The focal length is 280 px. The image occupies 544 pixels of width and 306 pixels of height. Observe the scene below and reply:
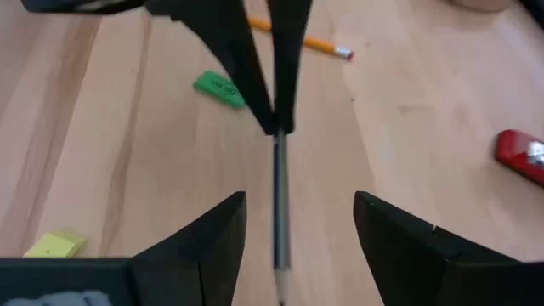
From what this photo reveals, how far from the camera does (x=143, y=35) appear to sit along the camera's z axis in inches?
10.42

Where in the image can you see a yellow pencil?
(308,42)

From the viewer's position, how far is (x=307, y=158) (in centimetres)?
22.4

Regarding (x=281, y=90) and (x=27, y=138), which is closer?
(x=281, y=90)

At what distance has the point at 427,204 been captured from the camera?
0.22 meters

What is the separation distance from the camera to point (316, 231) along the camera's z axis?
197mm

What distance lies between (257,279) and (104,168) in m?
0.13

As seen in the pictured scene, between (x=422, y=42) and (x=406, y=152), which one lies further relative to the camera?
(x=422, y=42)

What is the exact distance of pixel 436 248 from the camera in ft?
0.20

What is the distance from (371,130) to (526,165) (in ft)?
0.44

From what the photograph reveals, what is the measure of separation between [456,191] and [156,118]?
255 millimetres

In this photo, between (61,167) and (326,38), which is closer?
(61,167)

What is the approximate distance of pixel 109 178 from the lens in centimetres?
19.5

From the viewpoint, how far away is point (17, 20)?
0.25m

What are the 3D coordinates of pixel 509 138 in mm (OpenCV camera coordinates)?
(215, -14, 249)

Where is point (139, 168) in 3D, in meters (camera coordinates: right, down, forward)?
(-0.098, 0.011, 0.201)

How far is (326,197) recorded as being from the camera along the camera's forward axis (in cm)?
21.0

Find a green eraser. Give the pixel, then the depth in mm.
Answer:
(219, 87), 242 mm

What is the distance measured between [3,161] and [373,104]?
0.30 meters
